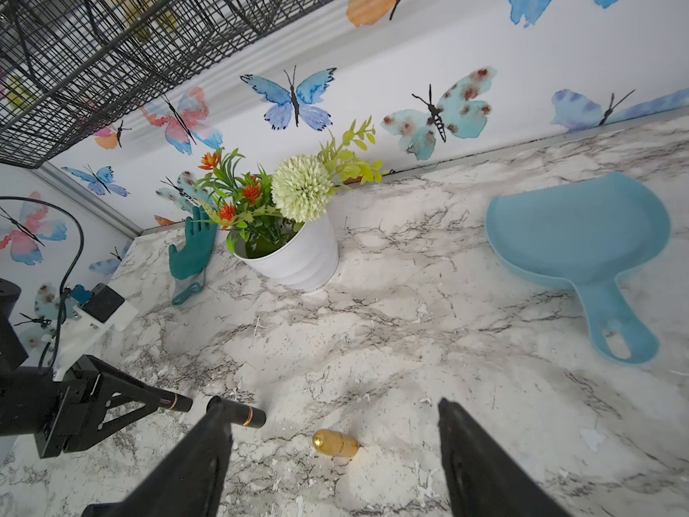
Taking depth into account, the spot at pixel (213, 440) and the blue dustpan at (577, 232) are 0.36 m apart.
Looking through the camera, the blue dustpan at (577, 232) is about 0.31 m away.
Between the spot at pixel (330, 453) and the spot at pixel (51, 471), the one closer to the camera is the spot at pixel (330, 453).
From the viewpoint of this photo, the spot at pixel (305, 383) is 0.35 m away.
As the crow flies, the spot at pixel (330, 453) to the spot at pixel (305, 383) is 0.10 m.
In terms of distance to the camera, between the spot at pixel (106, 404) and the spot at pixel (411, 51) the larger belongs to the spot at pixel (411, 51).
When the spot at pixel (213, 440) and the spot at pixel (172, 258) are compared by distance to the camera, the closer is the spot at pixel (213, 440).
